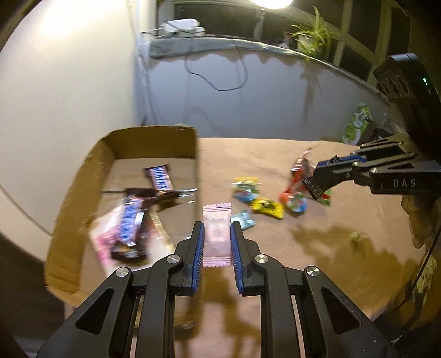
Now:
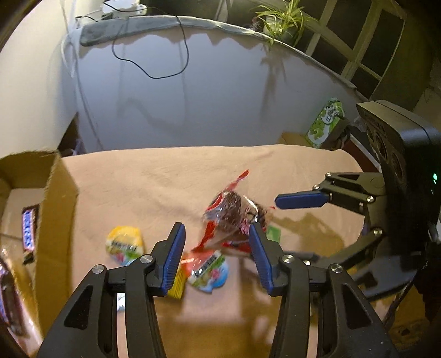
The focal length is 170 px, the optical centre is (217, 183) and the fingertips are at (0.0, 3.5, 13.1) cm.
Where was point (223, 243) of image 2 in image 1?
[301, 188]
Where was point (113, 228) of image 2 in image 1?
[236, 178]
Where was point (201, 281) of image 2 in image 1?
[293, 205]
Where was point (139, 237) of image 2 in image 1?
[257, 182]
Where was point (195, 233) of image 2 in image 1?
[283, 184]
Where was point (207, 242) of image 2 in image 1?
[293, 185]
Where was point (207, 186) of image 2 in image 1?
[285, 160]
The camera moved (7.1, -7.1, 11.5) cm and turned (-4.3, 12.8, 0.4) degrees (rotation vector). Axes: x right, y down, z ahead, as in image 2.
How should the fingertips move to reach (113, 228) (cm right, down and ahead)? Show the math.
Same point in image 1: (236, 178)
Lens distortion: too large to triangulate
Estimated depth ≈ 13.5 cm
Right of the camera ≈ -9.9 cm
Down from the camera ≈ 4.3 cm
From the fingertips = (right, down, depth) - fingertips = (-9.9, 4.3, 13.5) - (0.0, 3.5, 13.1) = (-9.9, 0.8, 0.4) cm
Between the fingers? no
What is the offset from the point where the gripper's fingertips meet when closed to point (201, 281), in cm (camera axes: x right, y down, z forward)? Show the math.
Same point in image 1: (293, 205)
Lens distortion: too large to triangulate
Estimated depth ≈ 12.8 cm
Right of the camera ≈ -1.4 cm
Down from the camera ≈ 8.4 cm
From the fingertips = (right, down, depth) - fingertips = (-1.4, 8.4, 12.8) - (0.0, 3.5, 13.1) = (-1.4, 4.9, -0.3) cm
Between the fingers? no
